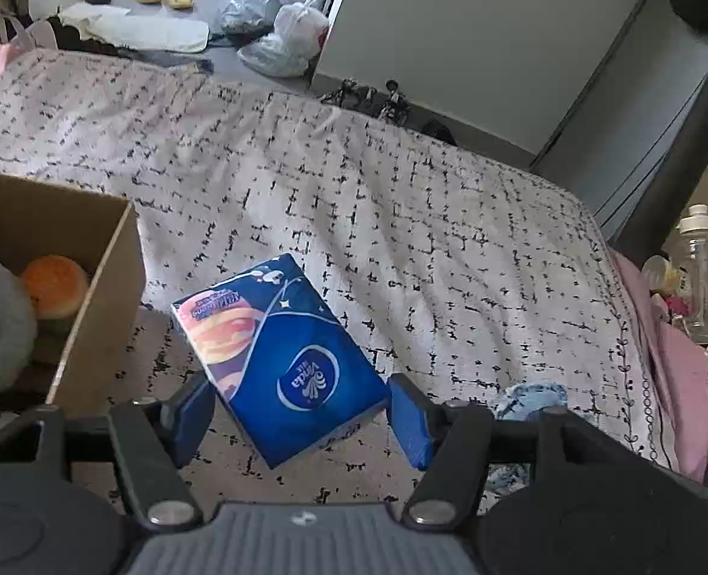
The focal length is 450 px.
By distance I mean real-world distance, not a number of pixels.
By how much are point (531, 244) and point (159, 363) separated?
1.386ft

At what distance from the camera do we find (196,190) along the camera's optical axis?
383mm

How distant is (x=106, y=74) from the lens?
1.442ft

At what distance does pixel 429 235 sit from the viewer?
18.19 inches

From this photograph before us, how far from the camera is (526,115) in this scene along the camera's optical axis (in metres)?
1.489

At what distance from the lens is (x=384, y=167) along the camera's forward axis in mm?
507

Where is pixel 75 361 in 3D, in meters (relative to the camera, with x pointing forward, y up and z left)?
(0.173, -0.035, 0.126)

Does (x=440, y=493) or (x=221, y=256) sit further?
(x=221, y=256)

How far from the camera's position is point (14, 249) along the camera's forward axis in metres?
0.246

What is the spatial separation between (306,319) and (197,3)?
80.62 inches

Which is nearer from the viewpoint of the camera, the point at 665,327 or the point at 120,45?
the point at 665,327

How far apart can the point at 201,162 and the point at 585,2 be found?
141.2cm

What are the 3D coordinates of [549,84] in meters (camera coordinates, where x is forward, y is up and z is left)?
(1.375, 0.712, -0.720)

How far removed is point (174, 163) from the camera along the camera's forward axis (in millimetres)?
391

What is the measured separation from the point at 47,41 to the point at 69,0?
1.029 metres

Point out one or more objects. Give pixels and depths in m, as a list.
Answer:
- orange bun-like squishy [55, 286]: 0.240 m
- blue Vinda tissue pack [282, 355]: 0.145 m
- bed [429, 211]: 0.490 m
- cardboard box [102, 307]: 0.204 m

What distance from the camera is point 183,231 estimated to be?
0.353 meters
